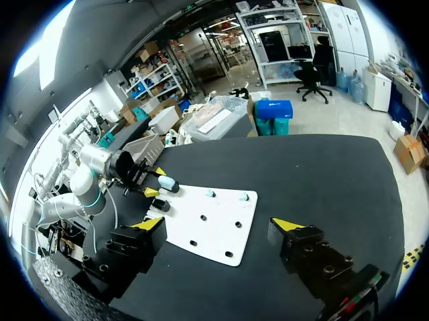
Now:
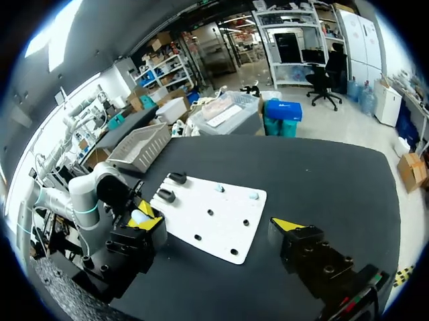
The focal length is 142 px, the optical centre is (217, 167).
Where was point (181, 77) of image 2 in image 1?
[171, 86]
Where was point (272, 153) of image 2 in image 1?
[261, 153]
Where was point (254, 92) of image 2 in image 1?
[243, 94]
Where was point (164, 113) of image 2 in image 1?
[157, 123]
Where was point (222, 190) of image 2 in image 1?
[213, 195]
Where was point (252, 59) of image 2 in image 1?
[240, 61]
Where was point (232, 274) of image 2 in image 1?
[229, 276]
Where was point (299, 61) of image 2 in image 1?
[286, 59]
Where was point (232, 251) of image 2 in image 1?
[226, 253]
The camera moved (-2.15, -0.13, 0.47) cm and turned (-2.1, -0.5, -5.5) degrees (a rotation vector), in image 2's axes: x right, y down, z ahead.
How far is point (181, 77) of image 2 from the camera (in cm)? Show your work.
Match in image 1: (171, 86)
Lens distortion: too large to triangulate
Depth by eye ≈ 304.5 cm
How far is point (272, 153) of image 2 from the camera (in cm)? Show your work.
Match in image 1: (261, 153)
Lens distortion: small
Corrected for the turn = (261, 153) rotated by (2.1, 0.5, 5.5) degrees = (264, 152)
Shift in x = 264 - 272 = -8 px, too small to triangulate
Depth by eye ≈ 35.6 cm
